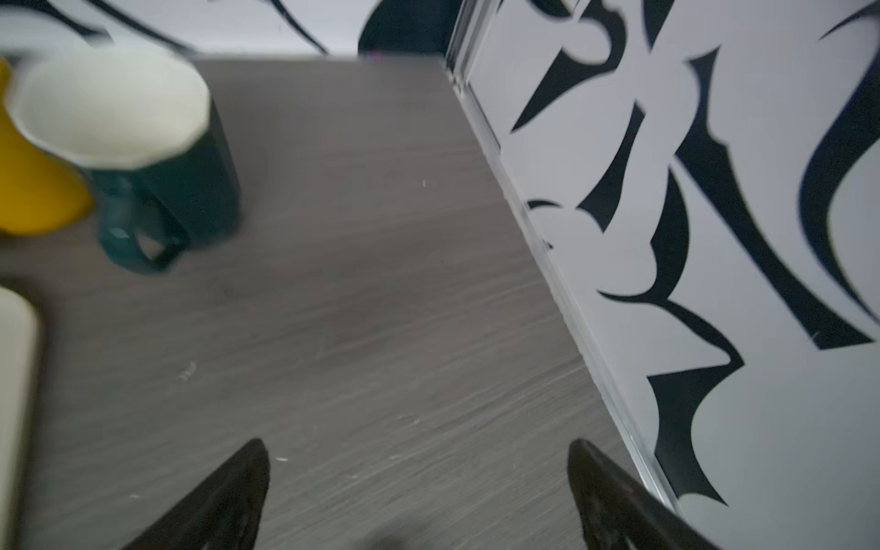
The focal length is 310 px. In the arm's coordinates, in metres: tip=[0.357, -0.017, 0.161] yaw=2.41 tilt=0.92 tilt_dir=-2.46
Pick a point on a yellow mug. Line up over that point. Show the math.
Yellow mug: pixel (65, 199)
Spot straight below the gripper: (374, 441)
Gap right in the image ≈ -0.230 m
Gap up in the image ≈ 0.147 m
Image right, in the arm's axes = (cos(yaw), sin(yaw)) = (cos(2.41), sin(2.41)) = (-0.744, 0.668)
Image up, in the arm's axes = (-sin(yaw), cos(yaw)) = (-0.668, -0.744)
Move = gap right × image right + gap up × image up = -0.230 × (-0.744, 0.668) + 0.147 × (-0.668, -0.744) = (0.073, -0.263) m
Goal = tip + move = (0.357, -0.017) + (0.073, -0.263) = (0.430, -0.280) m
Distance to move = √(0.073² + (-0.263)²) = 0.273 m
Lined up already (within 0.02 m)? 0.273 ≥ 0.02, so no
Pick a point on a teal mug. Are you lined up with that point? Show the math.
Teal mug: pixel (117, 109)
Spot straight below the gripper: (374, 441)
Gap right in the image ≈ -0.164 m
Gap up in the image ≈ 0.163 m
Image right, in the arm's axes = (cos(yaw), sin(yaw)) = (cos(2.41), sin(2.41)) = (-0.744, 0.668)
Image up, in the arm's axes = (-sin(yaw), cos(yaw)) = (-0.668, -0.744)
Move = gap right × image right + gap up × image up = -0.164 × (-0.744, 0.668) + 0.163 × (-0.668, -0.744) = (0.013, -0.231) m
Goal = tip + move = (0.357, -0.017) + (0.013, -0.231) = (0.370, -0.248) m
Distance to move = √(0.013² + (-0.231)²) = 0.231 m
Lined up (within 0.02 m)? 0.231 ≥ 0.02, so no
